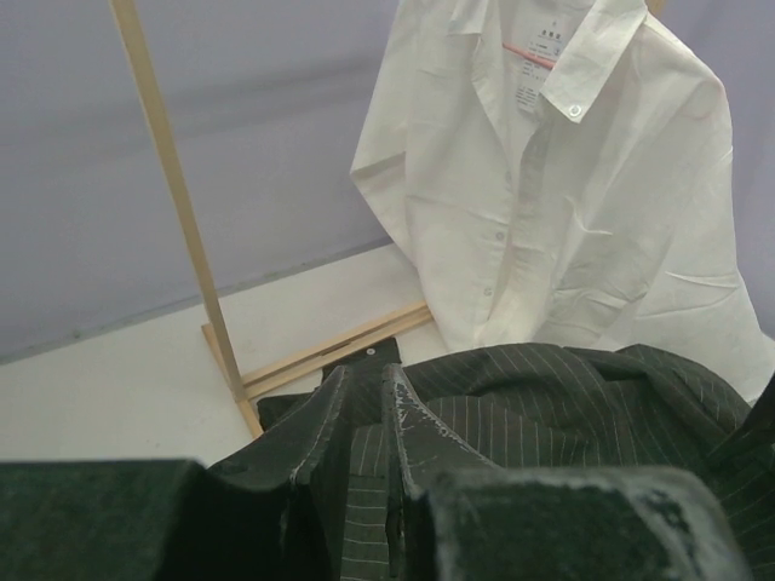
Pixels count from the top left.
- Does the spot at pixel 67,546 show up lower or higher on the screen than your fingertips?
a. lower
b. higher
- a
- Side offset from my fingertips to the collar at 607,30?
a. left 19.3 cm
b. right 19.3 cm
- b
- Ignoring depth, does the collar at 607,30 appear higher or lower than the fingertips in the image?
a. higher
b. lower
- a
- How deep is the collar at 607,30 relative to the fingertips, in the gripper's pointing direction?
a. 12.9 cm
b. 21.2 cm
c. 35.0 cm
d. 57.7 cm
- c
